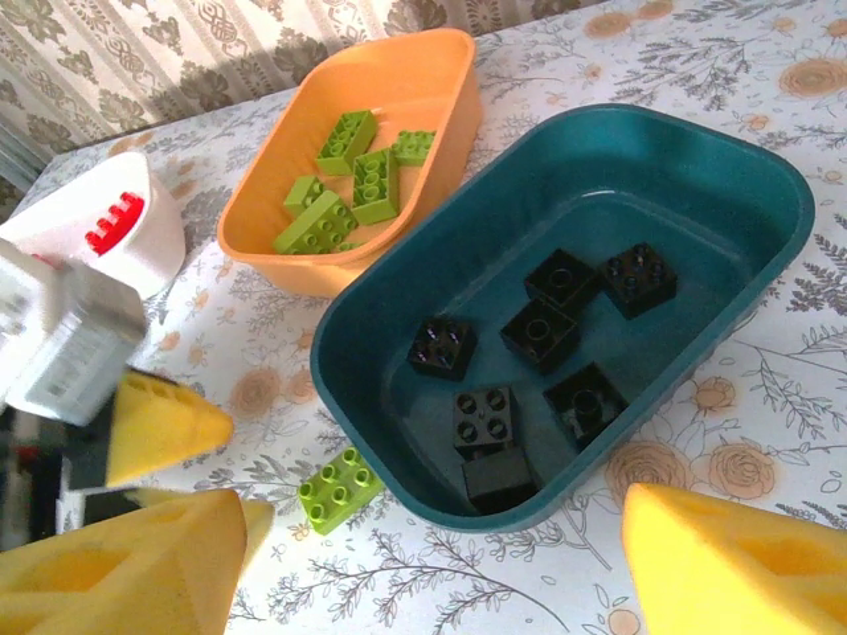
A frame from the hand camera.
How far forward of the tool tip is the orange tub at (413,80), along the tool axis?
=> ~43.9 cm
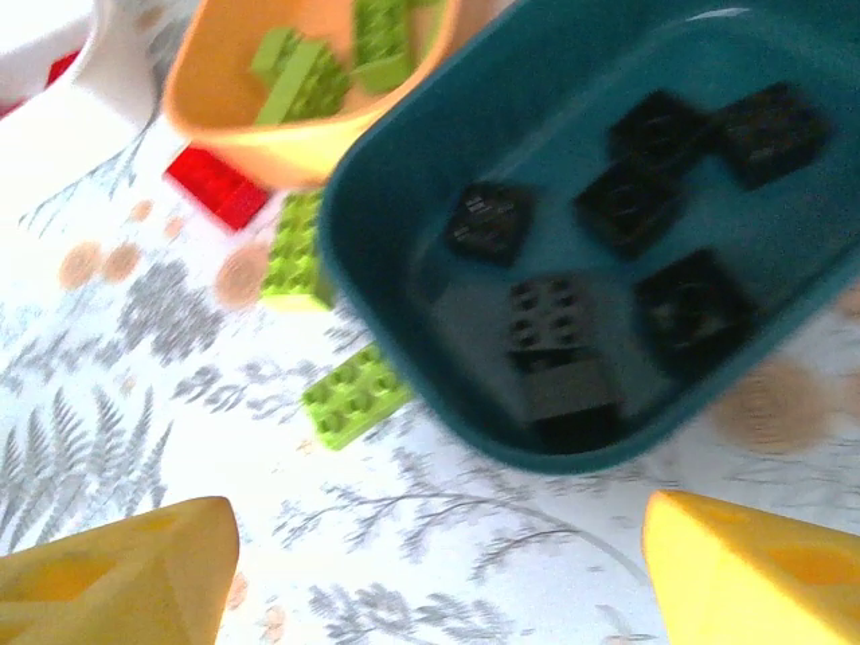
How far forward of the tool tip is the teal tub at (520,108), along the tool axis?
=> ~19.9 cm
